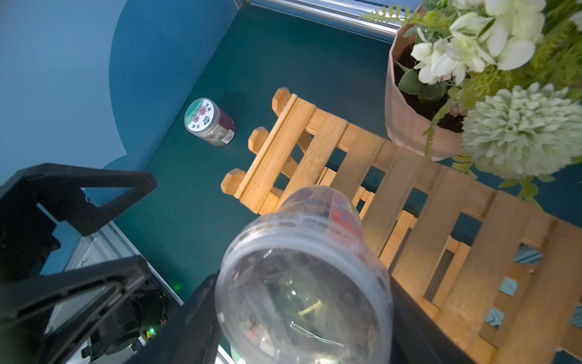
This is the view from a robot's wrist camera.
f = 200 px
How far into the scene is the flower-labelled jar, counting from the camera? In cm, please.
44.7
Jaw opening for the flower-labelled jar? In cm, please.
7.5
